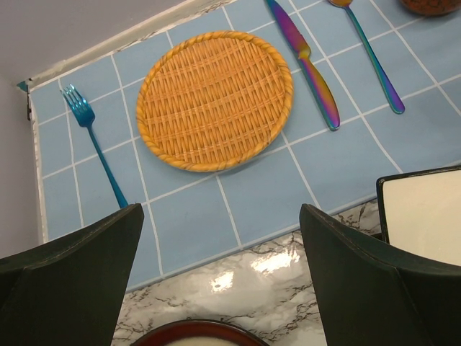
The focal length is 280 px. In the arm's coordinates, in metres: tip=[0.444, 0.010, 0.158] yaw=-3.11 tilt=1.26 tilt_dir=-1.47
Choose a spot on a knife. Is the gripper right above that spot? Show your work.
Knife: pixel (320, 90)
Spot straight below the gripper: (255, 246)
Error right in the image ≈ 0.078 m
Error up in the image ≈ 0.163 m
Image right, in the arm's axes = (cos(yaw), sin(yaw)) = (cos(-3.11), sin(-3.11)) = (-1.000, -0.032)
Image up, in the arm's axes = (-sin(yaw), cos(yaw)) = (0.032, -1.000)
Move = error right × image right + error up × image up = 0.078 × (-1.000, -0.032) + 0.163 × (0.032, -1.000) = (-0.073, -0.165) m
New position = tip + move = (0.444, 0.010) + (-0.073, -0.165) = (0.371, -0.155) m
Length of the move = √((-0.073)² + (-0.165)²) = 0.180 m
Lined up (within 0.02 m)? 0.180 ≥ 0.02, so no
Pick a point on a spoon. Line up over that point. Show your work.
Spoon: pixel (396, 104)
Spot straight below the gripper: (255, 246)
Error right in the image ≈ 0.150 m
Error up in the image ≈ 0.137 m
Image right, in the arm's axes = (cos(yaw), sin(yaw)) = (cos(-3.11), sin(-3.11)) = (-1.000, -0.032)
Image up, in the arm's axes = (-sin(yaw), cos(yaw)) = (0.032, -1.000)
Move = error right × image right + error up × image up = 0.150 × (-1.000, -0.032) + 0.137 × (0.032, -1.000) = (-0.146, -0.142) m
New position = tip + move = (0.444, 0.010) + (-0.146, -0.142) = (0.298, -0.132) m
Length of the move = √((-0.146)² + (-0.142)²) = 0.204 m
Lined up before the move (within 0.02 m)? 0.204 ≥ 0.02, so no
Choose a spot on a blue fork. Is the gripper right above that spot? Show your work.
Blue fork: pixel (82, 111)
Spot straight below the gripper: (255, 246)
Error right in the image ≈ -0.214 m
Error up in the image ≈ 0.171 m
Image right, in the arm's axes = (cos(yaw), sin(yaw)) = (cos(-3.11), sin(-3.11)) = (-1.000, -0.032)
Image up, in the arm's axes = (-sin(yaw), cos(yaw)) = (0.032, -1.000)
Move = error right × image right + error up × image up = -0.214 × (-1.000, -0.032) + 0.171 × (0.032, -1.000) = (0.219, -0.164) m
New position = tip + move = (0.444, 0.010) + (0.219, -0.164) = (0.663, -0.154) m
Length of the move = √(0.219² + (-0.164)²) = 0.274 m
Lined up (within 0.02 m)? 0.274 ≥ 0.02, so no
